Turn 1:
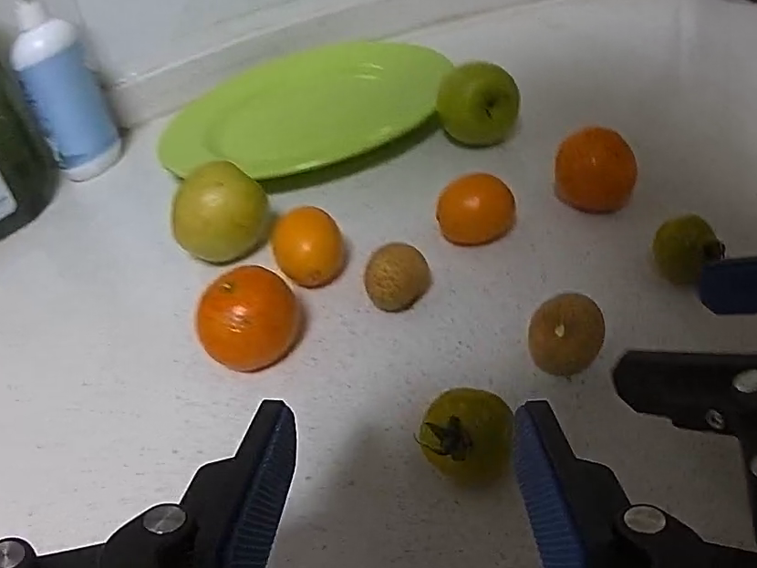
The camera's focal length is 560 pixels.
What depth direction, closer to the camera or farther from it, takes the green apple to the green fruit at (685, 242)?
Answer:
closer
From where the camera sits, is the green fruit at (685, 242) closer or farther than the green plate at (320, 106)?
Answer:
closer
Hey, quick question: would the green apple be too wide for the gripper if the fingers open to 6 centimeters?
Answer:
no
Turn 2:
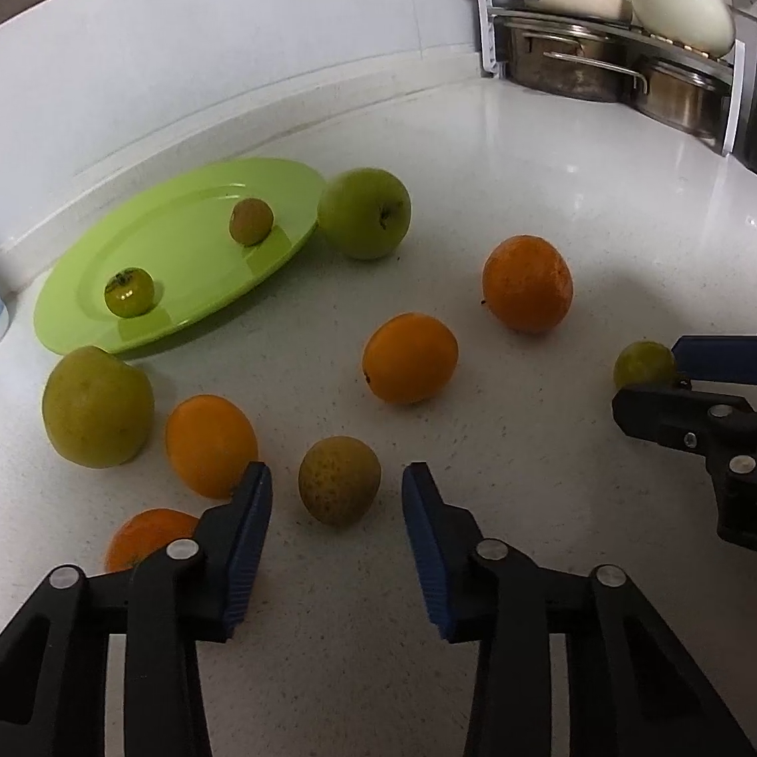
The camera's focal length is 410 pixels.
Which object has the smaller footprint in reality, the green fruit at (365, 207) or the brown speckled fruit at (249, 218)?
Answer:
the brown speckled fruit
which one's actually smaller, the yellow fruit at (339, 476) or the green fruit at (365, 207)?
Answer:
the yellow fruit
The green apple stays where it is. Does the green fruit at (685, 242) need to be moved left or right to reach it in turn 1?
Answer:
left
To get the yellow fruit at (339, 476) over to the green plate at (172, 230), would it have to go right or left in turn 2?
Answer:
left
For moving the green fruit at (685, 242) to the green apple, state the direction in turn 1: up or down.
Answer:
up
